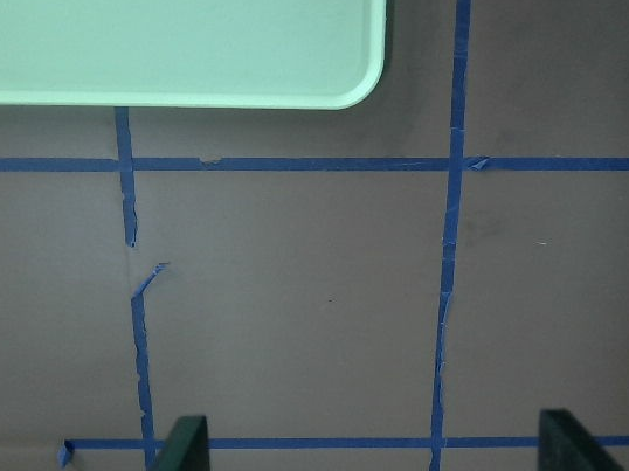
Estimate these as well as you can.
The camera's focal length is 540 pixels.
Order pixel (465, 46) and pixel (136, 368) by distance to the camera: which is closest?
Pixel (465, 46).

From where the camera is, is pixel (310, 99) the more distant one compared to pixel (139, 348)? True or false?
False.

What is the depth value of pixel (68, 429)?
0.462 meters.

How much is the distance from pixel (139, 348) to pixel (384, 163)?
0.244 meters.

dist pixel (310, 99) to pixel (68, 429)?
0.339 meters.

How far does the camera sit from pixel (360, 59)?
0.380 meters.

